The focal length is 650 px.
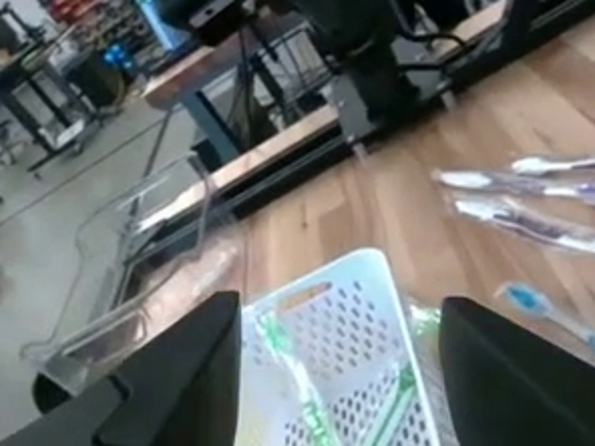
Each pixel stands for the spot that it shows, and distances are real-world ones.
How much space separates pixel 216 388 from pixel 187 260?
69.7 cm

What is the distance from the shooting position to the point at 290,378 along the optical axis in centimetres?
45.2

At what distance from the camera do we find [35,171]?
6.075 meters

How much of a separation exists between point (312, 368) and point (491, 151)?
268 mm

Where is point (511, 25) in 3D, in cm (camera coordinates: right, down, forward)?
(22.0, -20.4, 67.2)

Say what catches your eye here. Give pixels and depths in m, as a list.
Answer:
- basket (334, 418): 0.435 m

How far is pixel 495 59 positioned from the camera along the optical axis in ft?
2.264

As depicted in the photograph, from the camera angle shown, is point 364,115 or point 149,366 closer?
point 149,366

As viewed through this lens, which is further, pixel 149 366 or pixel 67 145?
pixel 67 145

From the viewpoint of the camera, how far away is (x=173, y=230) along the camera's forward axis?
830 millimetres

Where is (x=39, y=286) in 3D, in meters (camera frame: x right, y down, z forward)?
(-1.611, 0.394, 4.019)

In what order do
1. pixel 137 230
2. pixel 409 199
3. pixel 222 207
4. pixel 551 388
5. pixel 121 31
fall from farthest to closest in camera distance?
pixel 121 31
pixel 137 230
pixel 222 207
pixel 409 199
pixel 551 388

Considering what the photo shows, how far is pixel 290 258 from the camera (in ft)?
2.108

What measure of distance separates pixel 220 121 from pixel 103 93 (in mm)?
4295

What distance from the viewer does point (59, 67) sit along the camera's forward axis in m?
5.716

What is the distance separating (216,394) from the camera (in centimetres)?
8.2

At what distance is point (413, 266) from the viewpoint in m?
0.520

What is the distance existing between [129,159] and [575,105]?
459.7 cm
